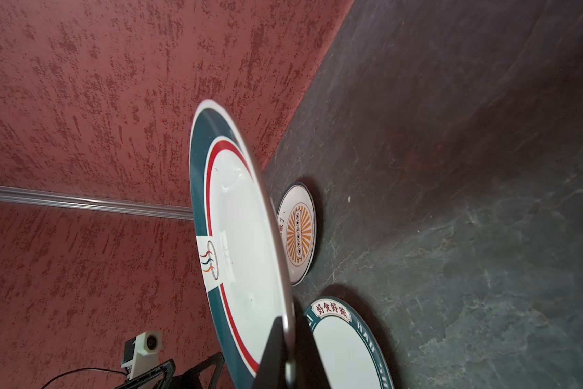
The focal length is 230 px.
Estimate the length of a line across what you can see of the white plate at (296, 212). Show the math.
Real size ~ 16.8 cm
Edges: (292, 184), (303, 277)
Size in the image = sqrt((303 - 292)**2 + (277 - 184)**2) = 94 px
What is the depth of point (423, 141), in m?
0.230
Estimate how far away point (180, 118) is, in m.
0.565
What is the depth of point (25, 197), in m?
0.737
